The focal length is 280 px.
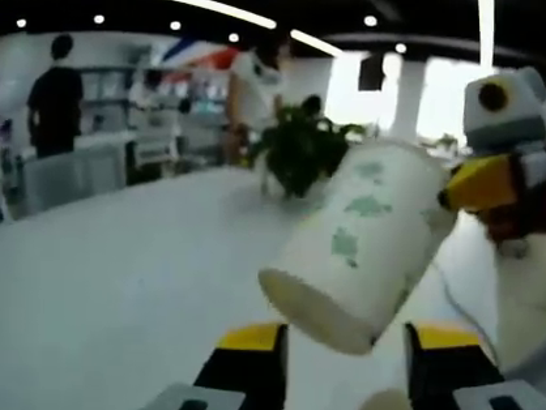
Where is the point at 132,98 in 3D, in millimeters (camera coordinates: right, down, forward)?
(-2618, -1834, 4270)

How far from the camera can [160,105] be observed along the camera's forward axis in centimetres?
458.6

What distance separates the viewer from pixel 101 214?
0.741 metres

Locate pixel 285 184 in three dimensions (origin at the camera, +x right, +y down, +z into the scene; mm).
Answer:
(37, -61, 838)

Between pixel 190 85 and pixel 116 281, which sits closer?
pixel 116 281

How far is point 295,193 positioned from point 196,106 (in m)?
4.848

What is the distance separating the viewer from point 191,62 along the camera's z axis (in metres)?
4.884

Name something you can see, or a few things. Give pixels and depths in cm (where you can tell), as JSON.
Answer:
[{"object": "potted plant", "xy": [306, 146], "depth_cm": 73.7}, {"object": "white paper cup", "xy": [365, 252], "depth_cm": 9.4}, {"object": "white table", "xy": [103, 290]}]

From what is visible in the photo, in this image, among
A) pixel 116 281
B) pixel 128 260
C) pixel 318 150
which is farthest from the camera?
pixel 318 150

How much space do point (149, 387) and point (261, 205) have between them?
66.3cm

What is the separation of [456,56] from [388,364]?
5.640 m

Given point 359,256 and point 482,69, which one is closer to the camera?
point 359,256

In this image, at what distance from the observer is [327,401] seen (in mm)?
261

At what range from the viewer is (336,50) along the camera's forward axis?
5.262 meters

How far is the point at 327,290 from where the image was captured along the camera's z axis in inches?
3.47

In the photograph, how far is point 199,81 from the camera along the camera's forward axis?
196.09 inches

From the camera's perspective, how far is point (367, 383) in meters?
0.280

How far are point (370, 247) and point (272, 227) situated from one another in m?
0.634
